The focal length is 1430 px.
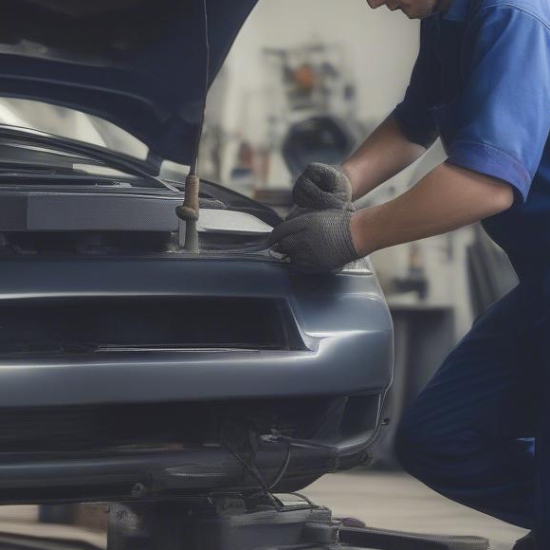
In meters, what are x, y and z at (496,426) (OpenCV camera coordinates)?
(0.47, 0.32, 3.13)

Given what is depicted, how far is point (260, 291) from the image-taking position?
8.66 feet

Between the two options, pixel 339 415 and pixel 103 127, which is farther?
pixel 103 127

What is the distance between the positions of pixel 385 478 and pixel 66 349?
3160 mm

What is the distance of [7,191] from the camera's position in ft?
8.36

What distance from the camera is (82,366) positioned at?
93.3 inches

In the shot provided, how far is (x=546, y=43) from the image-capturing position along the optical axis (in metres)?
2.63

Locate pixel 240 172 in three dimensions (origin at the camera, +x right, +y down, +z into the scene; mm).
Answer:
(-180, -536, 7440)

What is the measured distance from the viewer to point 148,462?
2465 mm

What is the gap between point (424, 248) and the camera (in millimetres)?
6431

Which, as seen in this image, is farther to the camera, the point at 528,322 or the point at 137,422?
the point at 528,322

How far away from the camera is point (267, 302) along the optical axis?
8.74 ft

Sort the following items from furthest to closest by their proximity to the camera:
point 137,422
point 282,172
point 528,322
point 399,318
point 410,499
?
1. point 282,172
2. point 399,318
3. point 410,499
4. point 528,322
5. point 137,422

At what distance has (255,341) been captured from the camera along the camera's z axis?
8.82ft

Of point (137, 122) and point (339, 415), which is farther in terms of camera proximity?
point (137, 122)

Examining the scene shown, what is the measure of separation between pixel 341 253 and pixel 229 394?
0.35m

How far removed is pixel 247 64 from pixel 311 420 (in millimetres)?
4879

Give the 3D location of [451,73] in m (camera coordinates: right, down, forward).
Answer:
(0.36, -0.42, 2.96)

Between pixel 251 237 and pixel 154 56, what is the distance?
58cm

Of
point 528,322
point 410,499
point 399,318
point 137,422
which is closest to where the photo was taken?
point 137,422

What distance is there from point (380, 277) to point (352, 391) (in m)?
3.76

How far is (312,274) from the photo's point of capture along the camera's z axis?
9.02ft

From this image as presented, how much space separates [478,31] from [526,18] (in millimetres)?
95
